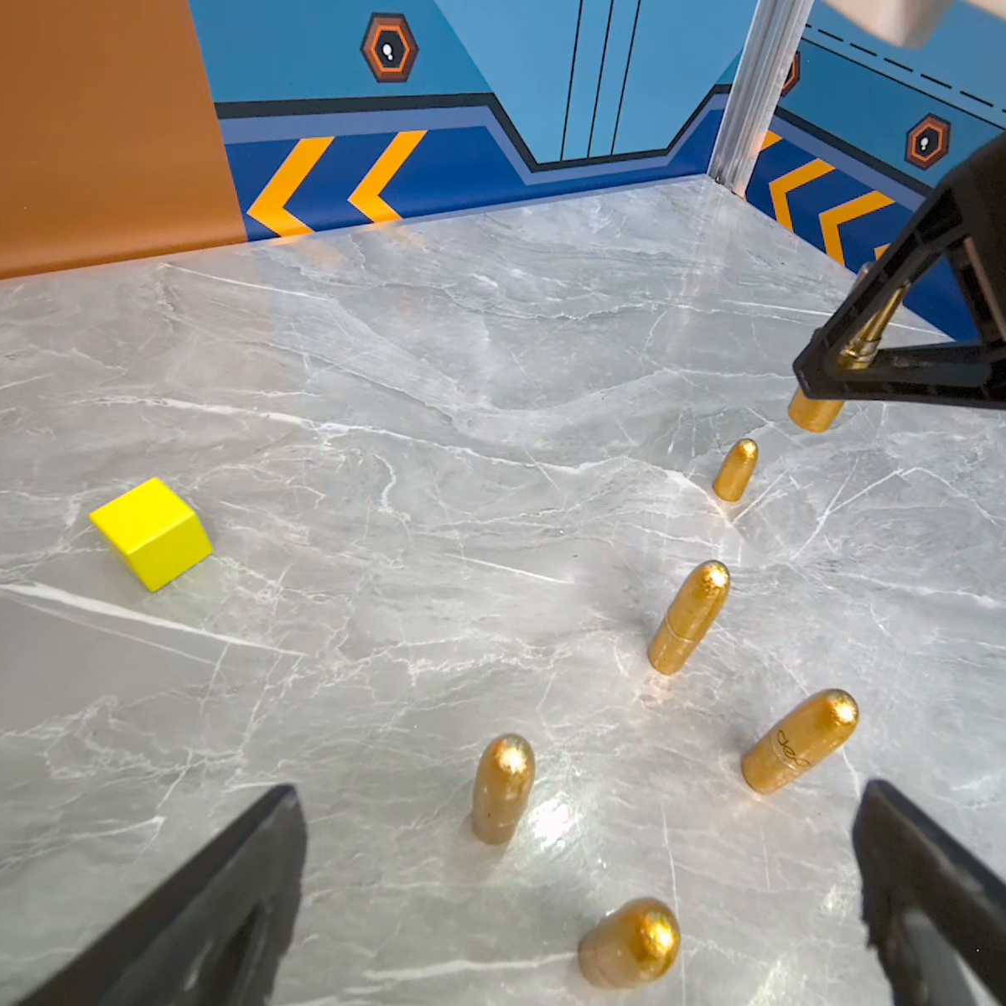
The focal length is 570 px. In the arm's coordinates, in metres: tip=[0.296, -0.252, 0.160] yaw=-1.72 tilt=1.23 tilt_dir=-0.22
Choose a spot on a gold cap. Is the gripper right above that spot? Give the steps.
Gold cap: at (816, 728)
Spot straight below the gripper: (503, 941)
Gap right in the image ~ 0.104 m
Gap up in the image ~ 0.054 m
Image right, in the arm's axes = (cos(yaw), sin(yaw)) = (cos(-1.72), sin(-1.72)) = (-0.149, -0.989)
Image up, in the arm's axes = (-sin(yaw), cos(yaw)) = (0.989, -0.149)
Move = gap right * image right + gap up * image up = 0.104 * (-0.149, -0.989) + 0.054 * (0.989, -0.149) = (0.038, -0.111) m
Goal = tip + move = (0.296, -0.252) + (0.038, -0.111) = (0.334, -0.363) m
Distance to move = sqrt(0.038**2 + (-0.111)**2) = 0.117 m
Lined up (within 0.02 m)? 0.117 >= 0.02, so no
